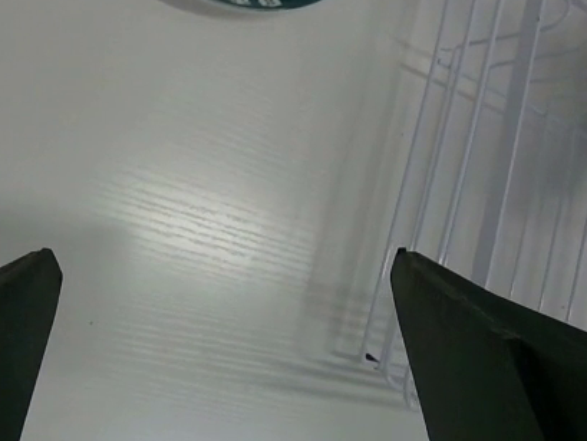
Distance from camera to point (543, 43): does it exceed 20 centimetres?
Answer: yes
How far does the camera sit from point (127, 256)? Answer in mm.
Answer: 290 millimetres
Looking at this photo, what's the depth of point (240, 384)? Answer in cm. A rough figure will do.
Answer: 32 centimetres
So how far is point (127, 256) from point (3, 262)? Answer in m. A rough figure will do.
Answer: 0.06 metres
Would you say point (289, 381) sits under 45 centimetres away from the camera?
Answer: yes
